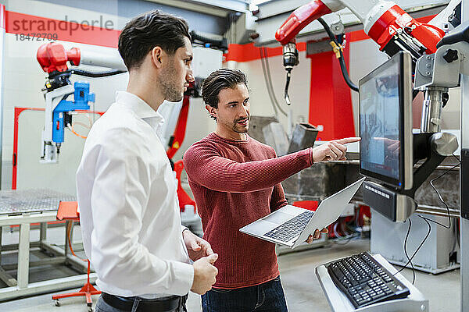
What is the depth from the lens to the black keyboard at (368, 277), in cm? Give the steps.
Opposite edges: (326, 266), (409, 293)
Actual size across the view ~ 24.5 cm
Size in pixels = sqrt((409 - 326)**2 + (293 - 266)**2) = 87 px
Focal length ~ 410 px
Distance from the camera = focal length * actual size / size in pixels = 410 * 24.5 / 87 = 115.5 cm
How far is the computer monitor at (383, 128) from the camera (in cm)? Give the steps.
Opposite edges: (401, 51), (403, 190)
Actual size across the view ~ 35.9 cm
Size in pixels = sqrt((403 - 401)**2 + (190 - 51)**2) = 139 px
Distance from the camera = focal length * actual size / size in pixels = 410 * 35.9 / 139 = 105.9 cm
